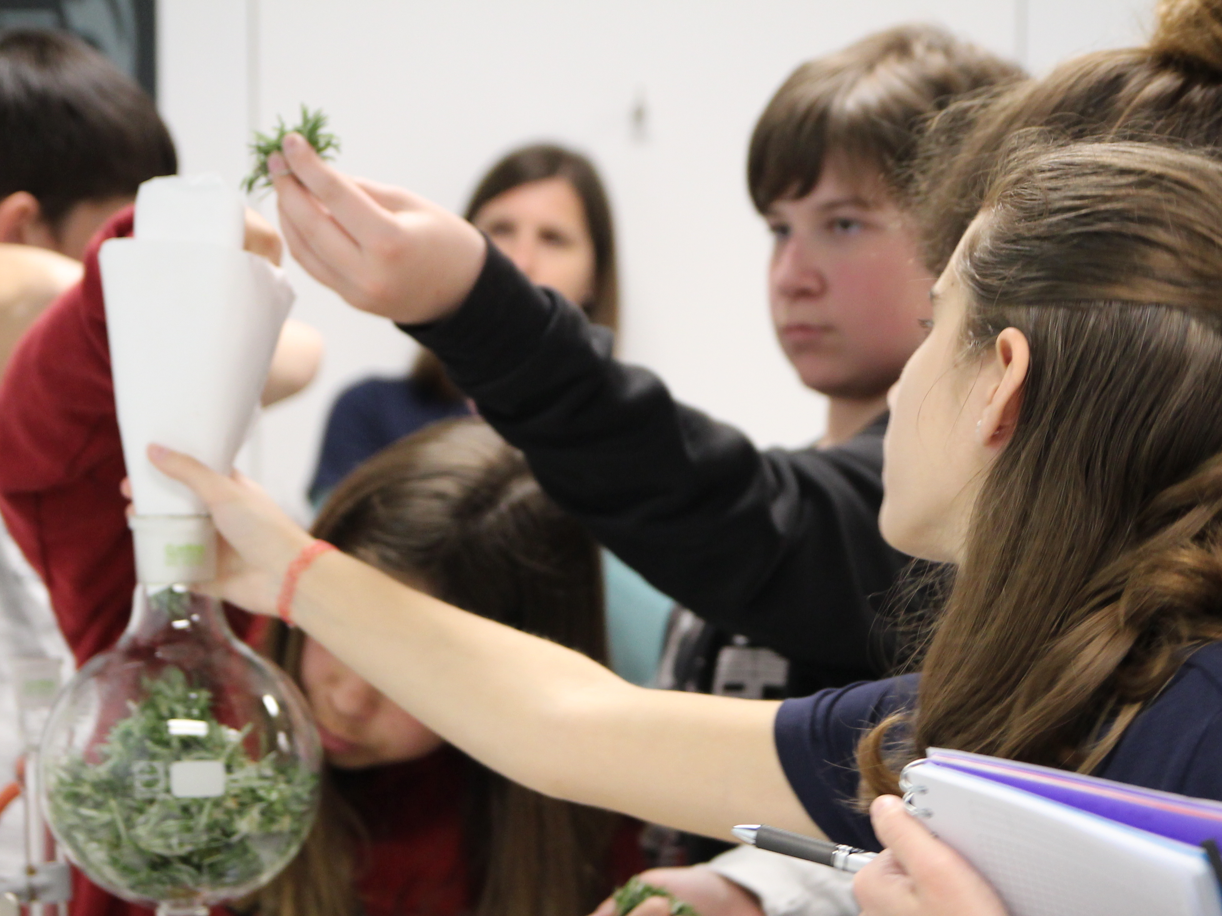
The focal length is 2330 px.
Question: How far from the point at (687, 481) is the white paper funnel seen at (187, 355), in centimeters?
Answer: 34.2 cm

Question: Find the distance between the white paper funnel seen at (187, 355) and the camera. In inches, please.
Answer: 53.8 in

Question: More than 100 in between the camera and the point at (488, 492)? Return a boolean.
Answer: false

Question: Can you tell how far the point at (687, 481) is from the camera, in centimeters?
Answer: 152.7 cm

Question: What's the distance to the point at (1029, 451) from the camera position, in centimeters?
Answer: 120.5 cm

